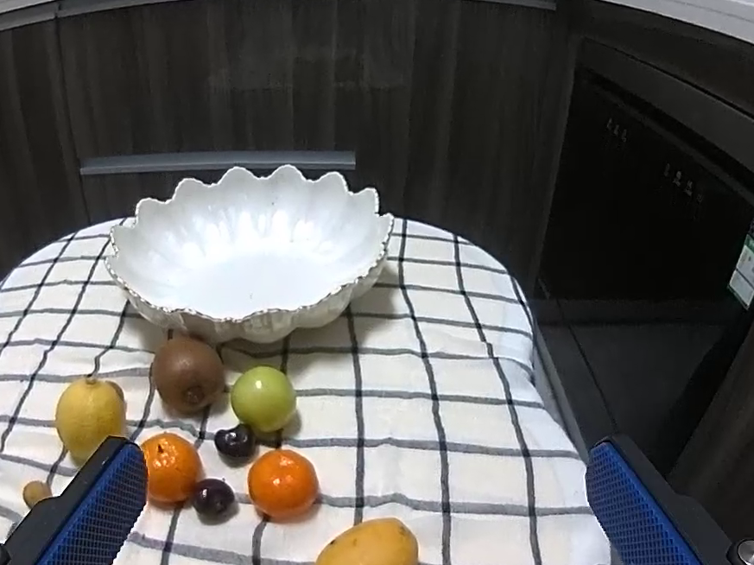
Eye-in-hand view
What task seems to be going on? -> Putting fruit in a bowl
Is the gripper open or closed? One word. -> Open
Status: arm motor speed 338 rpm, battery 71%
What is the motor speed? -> 338 rpm
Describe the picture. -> Several fruits and an empty white scalloped bowl sit on a table with a checked cloth, in front of dark cabinets, with gripper fingers at the lower edges.
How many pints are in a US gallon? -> There are 8 pints in a US gallon.
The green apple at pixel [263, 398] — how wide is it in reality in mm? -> 47
